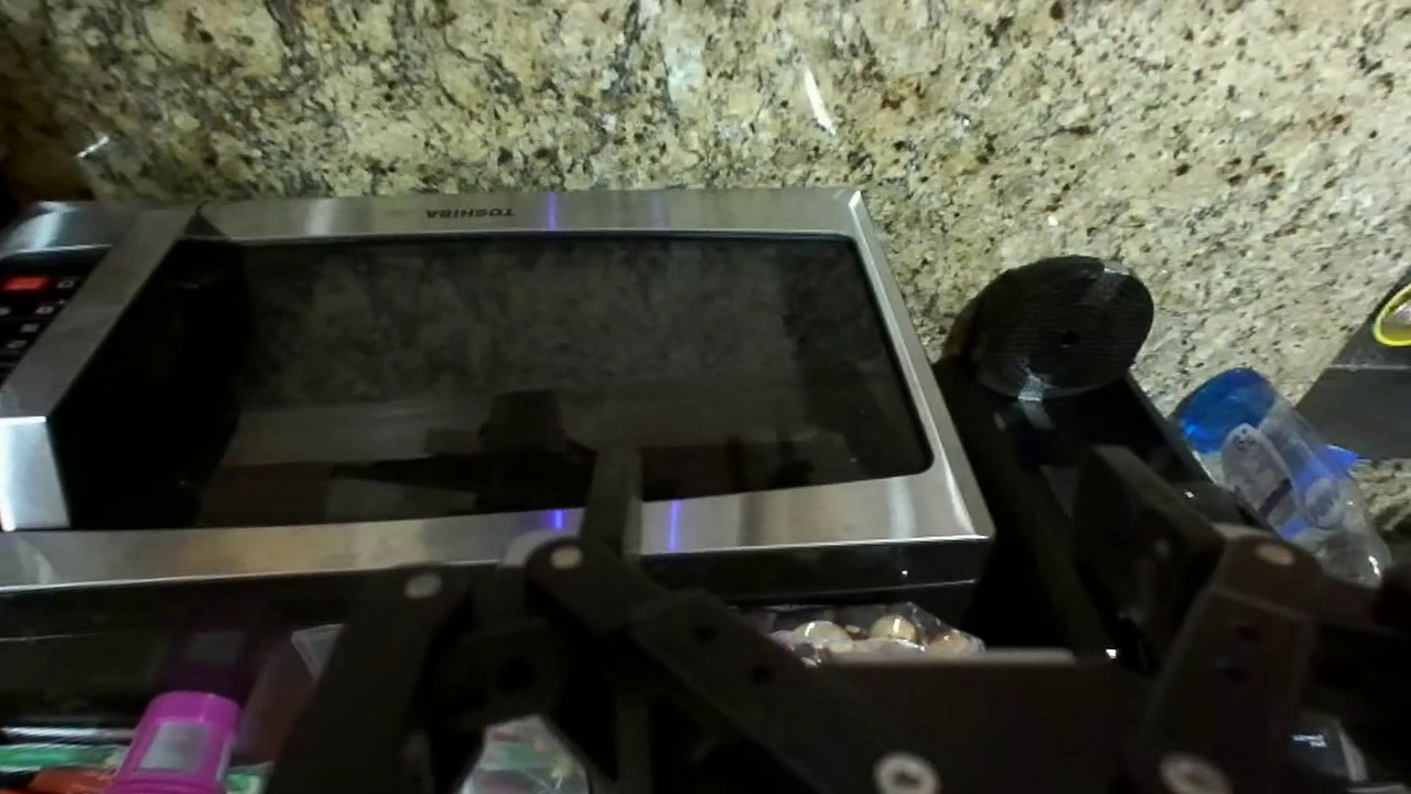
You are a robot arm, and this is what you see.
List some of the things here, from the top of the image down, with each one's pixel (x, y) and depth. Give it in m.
- black round disc: [1061, 325]; 0.594 m
- silver microwave: [272, 387]; 0.368 m
- clear plastic bottle: [1243, 433]; 0.678 m
- clear plastic bag: [905, 630]; 0.328 m
- pink plastic bottle: [183, 742]; 0.318 m

